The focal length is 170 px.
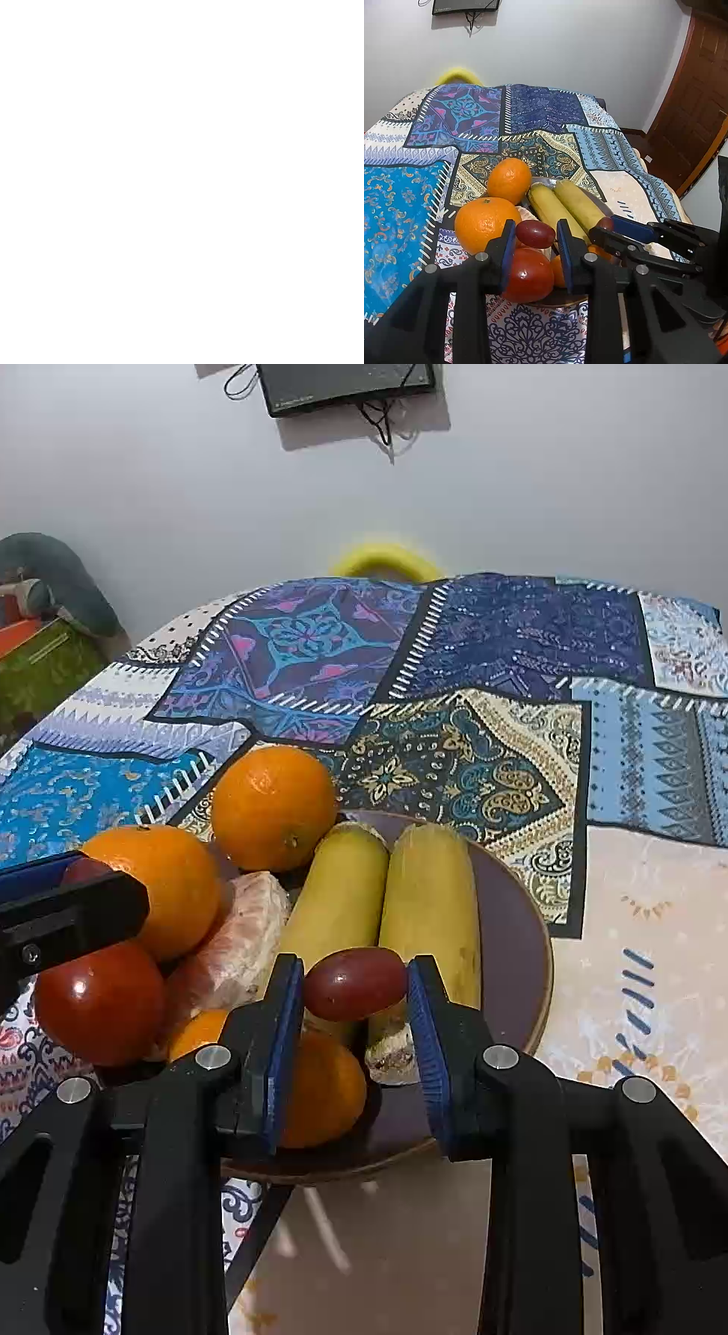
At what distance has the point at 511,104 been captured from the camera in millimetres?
402

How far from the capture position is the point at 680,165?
1430 millimetres

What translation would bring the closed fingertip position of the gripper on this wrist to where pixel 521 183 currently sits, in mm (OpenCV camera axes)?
(-23, -33, 69)

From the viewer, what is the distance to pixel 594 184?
28.6 centimetres

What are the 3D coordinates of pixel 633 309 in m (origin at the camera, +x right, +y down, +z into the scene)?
(0.038, 0.054, 0.051)

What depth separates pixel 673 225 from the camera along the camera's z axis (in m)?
0.140

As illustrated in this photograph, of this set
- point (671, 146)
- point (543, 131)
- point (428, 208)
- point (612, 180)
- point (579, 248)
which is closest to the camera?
point (579, 248)

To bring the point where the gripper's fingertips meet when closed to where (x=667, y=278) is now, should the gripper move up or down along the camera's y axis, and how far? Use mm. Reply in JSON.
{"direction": "down", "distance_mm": 29}

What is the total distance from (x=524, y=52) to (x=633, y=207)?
3.730 feet

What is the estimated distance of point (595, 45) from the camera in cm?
97.4

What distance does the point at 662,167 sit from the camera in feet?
5.244

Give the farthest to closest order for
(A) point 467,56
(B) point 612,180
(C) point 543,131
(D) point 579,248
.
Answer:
(A) point 467,56 → (C) point 543,131 → (B) point 612,180 → (D) point 579,248

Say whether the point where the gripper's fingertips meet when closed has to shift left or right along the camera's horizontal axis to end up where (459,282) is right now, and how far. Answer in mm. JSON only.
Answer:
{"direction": "left", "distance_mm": 30}

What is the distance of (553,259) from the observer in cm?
15.5

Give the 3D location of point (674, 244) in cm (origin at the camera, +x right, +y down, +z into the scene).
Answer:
(12.1, 5.8, 12.1)

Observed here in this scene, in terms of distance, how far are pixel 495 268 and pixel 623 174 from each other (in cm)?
31.4

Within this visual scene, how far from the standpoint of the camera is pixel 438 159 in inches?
9.19

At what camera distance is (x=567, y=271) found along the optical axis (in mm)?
77

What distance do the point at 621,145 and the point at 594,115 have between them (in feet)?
0.373

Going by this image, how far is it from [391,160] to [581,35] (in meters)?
1.332

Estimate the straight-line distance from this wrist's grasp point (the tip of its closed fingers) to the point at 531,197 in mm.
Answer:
92

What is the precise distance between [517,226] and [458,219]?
0.190 ft

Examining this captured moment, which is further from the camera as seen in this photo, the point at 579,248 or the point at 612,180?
the point at 612,180

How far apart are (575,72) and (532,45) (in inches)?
16.12

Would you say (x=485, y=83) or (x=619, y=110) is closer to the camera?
(x=485, y=83)

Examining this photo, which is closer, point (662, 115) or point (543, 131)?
point (543, 131)

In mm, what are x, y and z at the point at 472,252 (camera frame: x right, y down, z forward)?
(-62, 60, 128)
